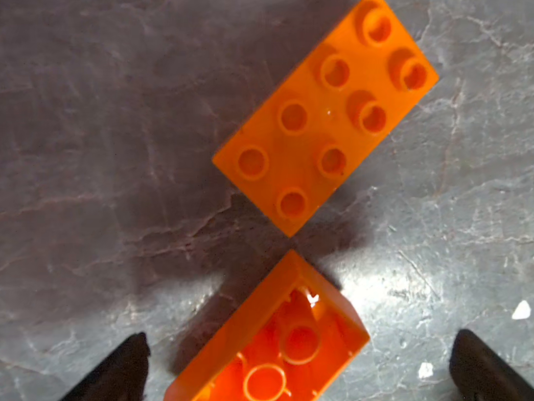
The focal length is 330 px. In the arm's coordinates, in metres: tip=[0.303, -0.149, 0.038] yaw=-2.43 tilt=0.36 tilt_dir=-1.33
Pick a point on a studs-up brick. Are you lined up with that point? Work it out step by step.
Studs-up brick: at (325, 114)
Spot straight below the gripper: (292, 334)
Gap right in the picture: about 0.010 m
Gap up in the picture: about 0.063 m
Picture right, in the arm's axes = (cos(yaw), sin(yaw)) = (cos(-2.43), sin(-2.43)) = (-0.757, -0.653)
Picture up, in the arm's axes = (-sin(yaw), cos(yaw)) = (0.653, -0.757)
Move = gap right * picture right + gap up * picture up = 0.010 * (-0.757, -0.653) + 0.063 * (0.653, -0.757) = (0.034, -0.054) m
New position = tip + move = (0.303, -0.149) + (0.034, -0.054) = (0.337, -0.203) m
Length of the move = sqrt(0.034^2 + (-0.054)^2) = 0.064 m
Lined up (within 0.02 m)? 0.064 >= 0.02, so no
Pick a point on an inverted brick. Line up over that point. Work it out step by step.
Inverted brick: at (261, 374)
Spot straight below the gripper: (292, 334)
Gap right in the picture: about -0.010 m
Gap up in the picture: about -0.013 m
Picture right, in the arm's axes = (cos(yaw), sin(yaw)) = (cos(-2.43), sin(-2.43)) = (-0.757, -0.653)
Picture up, in the arm's axes = (-sin(yaw), cos(yaw)) = (0.653, -0.757)
Move = gap right * picture right + gap up * picture up = -0.010 * (-0.757, -0.653) + (-0.013) * (0.653, -0.757) = (-0.001, 0.016) m
New position = tip + move = (0.303, -0.149) + (-0.001, 0.016) = (0.302, -0.133) m
Length of the move = sqrt((-0.001)^2 + 0.016^2) = 0.016 m
Lined up to begin with (within 0.02 m)? 0.016 < 0.02, so yes
